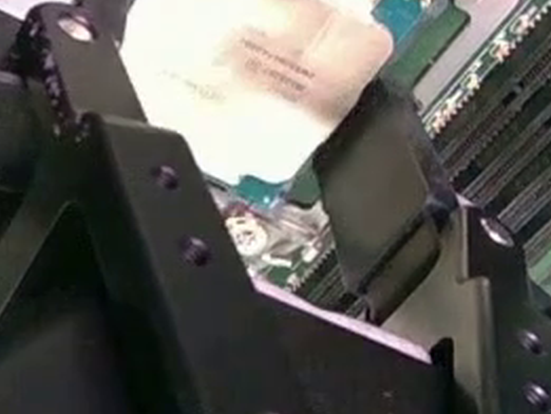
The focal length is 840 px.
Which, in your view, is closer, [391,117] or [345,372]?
[345,372]

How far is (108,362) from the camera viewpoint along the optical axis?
72 mm

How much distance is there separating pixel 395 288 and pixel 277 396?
0.06 metres

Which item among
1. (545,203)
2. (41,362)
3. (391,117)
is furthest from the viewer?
(545,203)

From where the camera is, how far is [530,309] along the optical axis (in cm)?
10.5

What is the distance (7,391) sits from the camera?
0.07m

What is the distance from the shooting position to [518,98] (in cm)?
16.2

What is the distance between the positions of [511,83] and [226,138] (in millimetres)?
55

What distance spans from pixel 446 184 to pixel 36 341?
78 millimetres

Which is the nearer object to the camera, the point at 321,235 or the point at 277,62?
the point at 277,62

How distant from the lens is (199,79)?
0.15 metres

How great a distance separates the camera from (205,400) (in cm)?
6.5

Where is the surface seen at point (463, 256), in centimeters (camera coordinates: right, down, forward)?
(2.4, 0.6, 11.2)

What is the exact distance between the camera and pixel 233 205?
17.1cm

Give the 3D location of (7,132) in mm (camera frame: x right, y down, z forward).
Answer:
(-34, -9, 102)

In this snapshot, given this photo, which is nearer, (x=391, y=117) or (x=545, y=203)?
(x=391, y=117)

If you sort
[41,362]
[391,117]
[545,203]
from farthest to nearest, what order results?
1. [545,203]
2. [391,117]
3. [41,362]

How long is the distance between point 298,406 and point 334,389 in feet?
0.05

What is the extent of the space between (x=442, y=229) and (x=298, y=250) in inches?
2.52

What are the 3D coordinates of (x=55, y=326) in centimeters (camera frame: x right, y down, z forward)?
(-1.9, 1.0, 7.2)

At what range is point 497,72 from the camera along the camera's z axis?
0.16 meters

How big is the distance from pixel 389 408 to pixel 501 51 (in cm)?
9.1

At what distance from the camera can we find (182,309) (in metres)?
0.07
